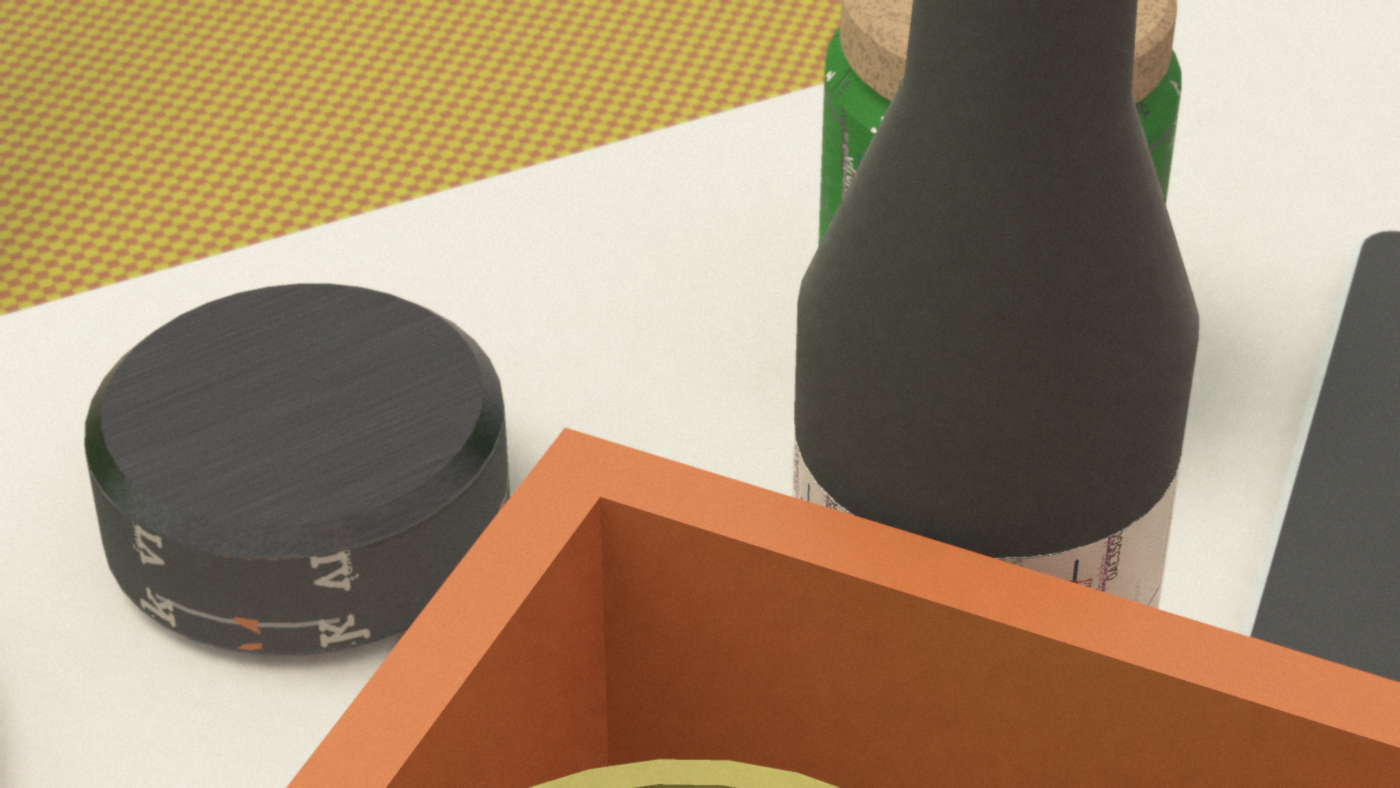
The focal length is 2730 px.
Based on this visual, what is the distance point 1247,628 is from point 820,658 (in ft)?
0.543

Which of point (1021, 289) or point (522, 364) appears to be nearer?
point (1021, 289)

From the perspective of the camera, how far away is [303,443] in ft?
1.778

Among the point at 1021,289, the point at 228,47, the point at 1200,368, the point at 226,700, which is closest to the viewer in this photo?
the point at 1021,289

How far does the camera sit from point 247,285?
639 mm

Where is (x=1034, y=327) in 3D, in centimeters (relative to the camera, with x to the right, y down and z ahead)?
(4.7, -0.9, 38.0)

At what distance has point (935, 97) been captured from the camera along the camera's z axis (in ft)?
1.222

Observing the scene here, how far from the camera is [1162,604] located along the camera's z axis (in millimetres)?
557

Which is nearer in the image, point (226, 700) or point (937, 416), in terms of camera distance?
point (937, 416)

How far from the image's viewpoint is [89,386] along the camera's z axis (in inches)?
24.04

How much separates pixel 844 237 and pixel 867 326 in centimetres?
1.4

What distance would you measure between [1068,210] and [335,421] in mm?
215

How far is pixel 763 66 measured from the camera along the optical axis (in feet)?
6.914

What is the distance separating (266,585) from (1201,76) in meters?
0.304

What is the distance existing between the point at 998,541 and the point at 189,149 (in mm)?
1689

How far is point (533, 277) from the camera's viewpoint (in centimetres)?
64.2

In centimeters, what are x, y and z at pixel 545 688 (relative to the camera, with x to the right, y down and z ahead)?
(-2.3, 4.4, 40.4)

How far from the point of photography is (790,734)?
416 mm

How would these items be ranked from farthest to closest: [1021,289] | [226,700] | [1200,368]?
1. [1200,368]
2. [226,700]
3. [1021,289]

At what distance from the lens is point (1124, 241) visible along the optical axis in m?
0.381

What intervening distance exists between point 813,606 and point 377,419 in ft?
0.568

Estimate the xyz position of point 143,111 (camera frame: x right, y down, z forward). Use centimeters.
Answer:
(-42.0, -21.3, 205.9)
